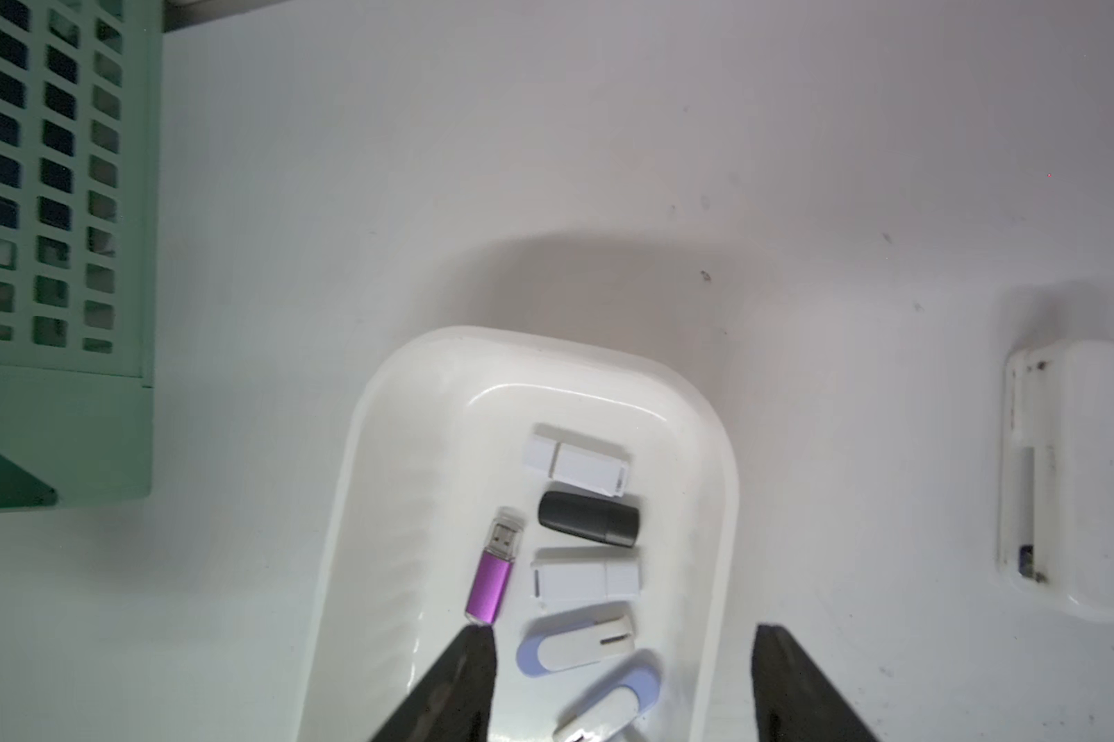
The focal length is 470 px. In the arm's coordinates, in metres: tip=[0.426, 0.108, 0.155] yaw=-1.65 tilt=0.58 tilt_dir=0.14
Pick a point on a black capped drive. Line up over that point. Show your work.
Black capped drive: pixel (590, 524)
Spot straight below the gripper: (650, 524)
Gap right in the image ≈ -0.030 m
Gap up in the image ≈ 0.000 m
Image right, in the arm's axes = (cos(yaw), sin(yaw)) = (cos(-1.65), sin(-1.65)) = (-0.079, -0.997)
Image up, in the arm's axes = (-sin(yaw), cos(yaw)) = (0.997, -0.079)
Move = gap right * image right + gap up * image up = -0.030 * (-0.079, -0.997) + 0.000 * (0.997, -0.079) = (0.002, 0.030) m
Target = tip + move = (0.426, 0.108) + (0.002, 0.030) = (0.428, 0.138) m
Distance to move = sqrt(0.002^2 + 0.030^2) = 0.030 m
Already lined up (within 0.02 m)? 0.030 >= 0.02, so no
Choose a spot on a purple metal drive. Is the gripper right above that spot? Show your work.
Purple metal drive: pixel (493, 581)
Spot straight below the gripper: (650, 524)
Gap right in the image ≈ -0.081 m
Gap up in the image ≈ -0.029 m
Image right, in the arm's axes = (cos(yaw), sin(yaw)) = (cos(-1.65), sin(-1.65)) = (-0.079, -0.997)
Image up, in the arm's axes = (-sin(yaw), cos(yaw)) = (0.997, -0.079)
Move = gap right * image right + gap up * image up = -0.081 * (-0.079, -0.997) + (-0.029) * (0.997, -0.079) = (-0.023, 0.083) m
Target = tip + move = (0.426, 0.108) + (-0.023, 0.083) = (0.403, 0.191) m
Distance to move = sqrt((-0.023)^2 + 0.083^2) = 0.086 m
Lined up (within 0.02 m)? 0.086 >= 0.02, so no
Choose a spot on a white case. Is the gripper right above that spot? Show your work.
White case: pixel (1090, 477)
Spot straight below the gripper: (650, 524)
Gap right in the image ≈ 0.172 m
Gap up in the image ≈ 0.029 m
Image right, in the arm's axes = (cos(yaw), sin(yaw)) = (cos(-1.65), sin(-1.65)) = (-0.079, -0.997)
Image up, in the arm's axes = (-sin(yaw), cos(yaw)) = (0.997, -0.079)
Move = gap right * image right + gap up * image up = 0.172 * (-0.079, -0.997) + 0.029 * (0.997, -0.079) = (0.015, -0.174) m
Target = tip + move = (0.426, 0.108) + (0.015, -0.174) = (0.441, -0.066) m
Distance to move = sqrt(0.015^2 + (-0.174)^2) = 0.175 m
Lined up (within 0.02 m)? 0.175 >= 0.02, so no
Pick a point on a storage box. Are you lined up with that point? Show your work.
Storage box: pixel (376, 477)
Spot straight below the gripper: (650, 524)
Gap right in the image ≈ -0.123 m
Gap up in the image ≈ 0.022 m
Image right, in the arm's axes = (cos(yaw), sin(yaw)) = (cos(-1.65), sin(-1.65)) = (-0.079, -0.997)
Image up, in the arm's axes = (-sin(yaw), cos(yaw)) = (0.997, -0.079)
Move = gap right * image right + gap up * image up = -0.123 * (-0.079, -0.997) + 0.022 * (0.997, -0.079) = (0.032, 0.121) m
Target = tip + move = (0.426, 0.108) + (0.032, 0.121) = (0.458, 0.229) m
Distance to move = sqrt(0.032^2 + 0.121^2) = 0.125 m
Lined up (within 0.02 m)? 0.125 >= 0.02, so no
